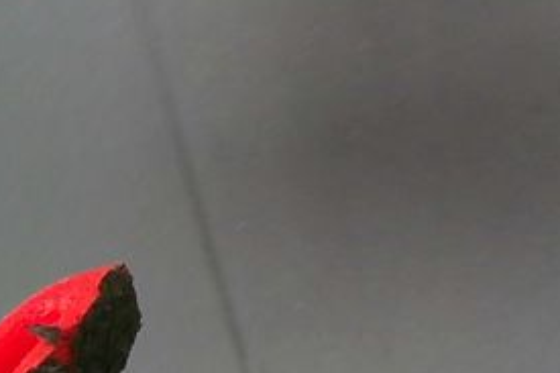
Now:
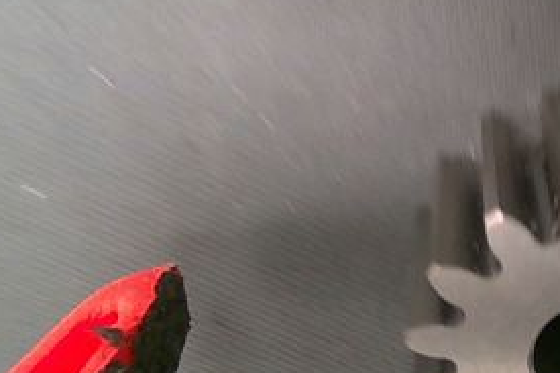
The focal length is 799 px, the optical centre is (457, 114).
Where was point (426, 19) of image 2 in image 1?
out of view
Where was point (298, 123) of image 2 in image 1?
out of view
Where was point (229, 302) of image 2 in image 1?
out of view
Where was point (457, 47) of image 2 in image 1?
out of view
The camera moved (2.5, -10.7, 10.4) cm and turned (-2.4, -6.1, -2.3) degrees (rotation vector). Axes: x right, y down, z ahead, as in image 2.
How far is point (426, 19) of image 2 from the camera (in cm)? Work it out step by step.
In image 1: out of view, so can't triangulate
Estimated depth ~ 10.1 cm
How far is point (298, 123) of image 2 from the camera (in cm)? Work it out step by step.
In image 1: out of view, so can't triangulate
Estimated depth ~ 10.5 cm
